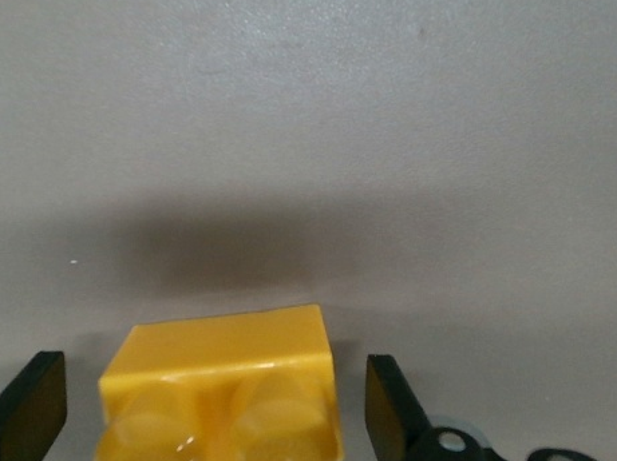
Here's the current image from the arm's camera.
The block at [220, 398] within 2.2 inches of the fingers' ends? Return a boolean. true
